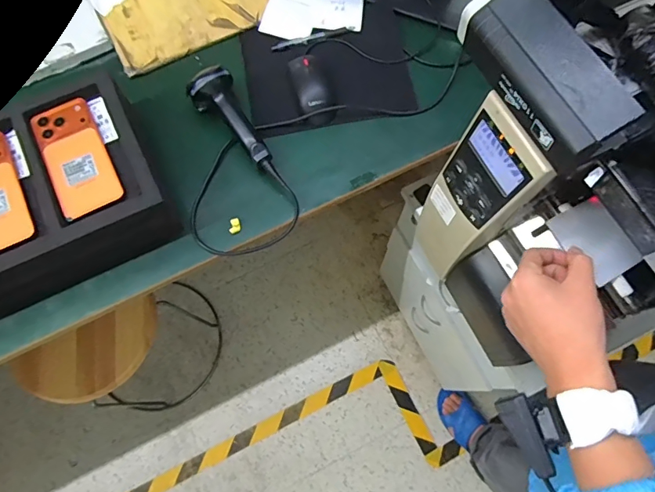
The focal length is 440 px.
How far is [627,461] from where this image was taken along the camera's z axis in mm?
336

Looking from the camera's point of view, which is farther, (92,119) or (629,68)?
(92,119)

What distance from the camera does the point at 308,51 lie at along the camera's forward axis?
69.4cm

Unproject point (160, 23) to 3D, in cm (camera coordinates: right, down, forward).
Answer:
(-27.4, -36.3, 71.8)

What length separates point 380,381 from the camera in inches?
49.80

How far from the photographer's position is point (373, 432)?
1221 mm

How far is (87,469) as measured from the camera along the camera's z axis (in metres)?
1.197

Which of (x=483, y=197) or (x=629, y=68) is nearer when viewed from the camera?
(x=629, y=68)

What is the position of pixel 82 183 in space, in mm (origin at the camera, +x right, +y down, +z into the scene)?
(-307, -78, 550)

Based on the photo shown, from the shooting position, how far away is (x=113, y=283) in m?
0.599

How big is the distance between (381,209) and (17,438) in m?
1.233

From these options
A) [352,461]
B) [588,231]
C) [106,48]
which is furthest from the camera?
[352,461]

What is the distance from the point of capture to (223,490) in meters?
1.185

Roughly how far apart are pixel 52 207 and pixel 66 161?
63mm

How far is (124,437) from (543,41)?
4.400ft

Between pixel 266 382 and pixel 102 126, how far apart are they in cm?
88.4

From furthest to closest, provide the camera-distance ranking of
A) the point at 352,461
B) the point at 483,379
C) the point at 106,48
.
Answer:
the point at 352,461, the point at 483,379, the point at 106,48

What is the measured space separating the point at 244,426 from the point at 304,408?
17.2 cm

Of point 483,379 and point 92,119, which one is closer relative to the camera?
point 92,119

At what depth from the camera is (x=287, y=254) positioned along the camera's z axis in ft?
4.508

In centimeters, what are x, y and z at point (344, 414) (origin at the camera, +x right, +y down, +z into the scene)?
(4.7, 47.5, 123.5)

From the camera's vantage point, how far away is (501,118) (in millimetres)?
402

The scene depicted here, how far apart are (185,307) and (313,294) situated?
0.388 meters
